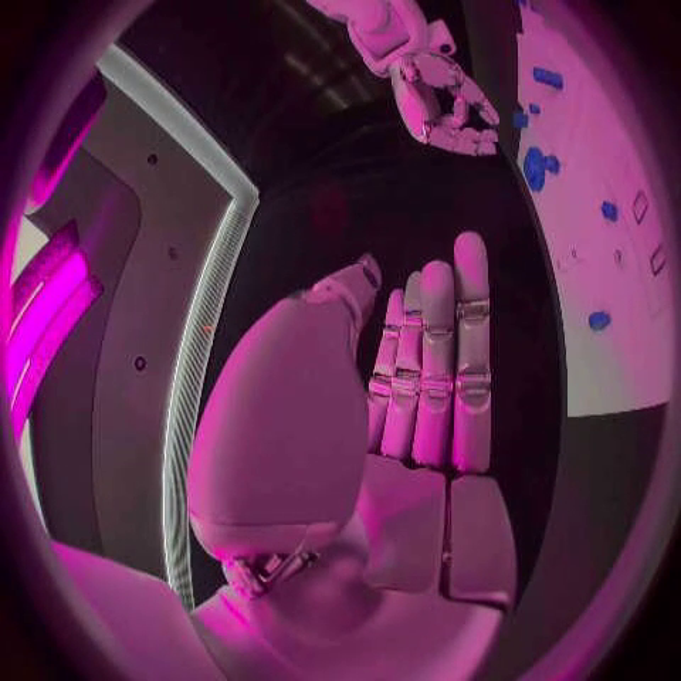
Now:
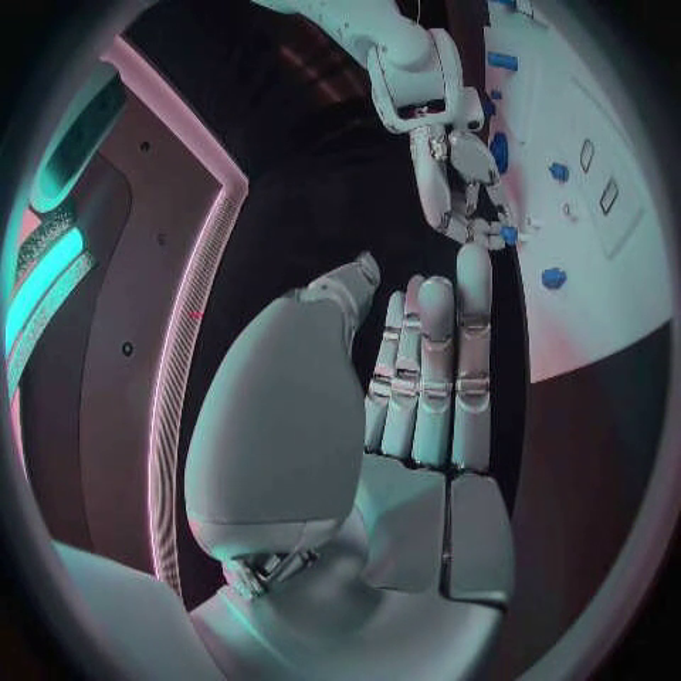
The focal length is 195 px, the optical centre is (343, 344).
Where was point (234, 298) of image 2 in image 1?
[248, 313]
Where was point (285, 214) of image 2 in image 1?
[298, 227]
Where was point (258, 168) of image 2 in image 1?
[269, 179]
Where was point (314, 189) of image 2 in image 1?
[326, 200]
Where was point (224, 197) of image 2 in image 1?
[234, 211]
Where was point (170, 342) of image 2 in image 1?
[183, 357]
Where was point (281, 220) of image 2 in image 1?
[294, 233]
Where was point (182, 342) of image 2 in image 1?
[194, 357]
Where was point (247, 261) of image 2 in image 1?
[260, 275]
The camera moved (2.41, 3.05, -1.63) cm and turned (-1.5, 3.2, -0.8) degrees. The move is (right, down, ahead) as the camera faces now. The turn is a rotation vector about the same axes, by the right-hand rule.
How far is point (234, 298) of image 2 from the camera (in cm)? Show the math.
Match in image 1: (248, 313)
Lens distortion: too large to triangulate
Depth by eye ≈ 86.0 cm
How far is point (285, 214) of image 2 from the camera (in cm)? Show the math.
Match in image 1: (298, 227)
Lens distortion: too large to triangulate
Depth by eye ≈ 85.5 cm
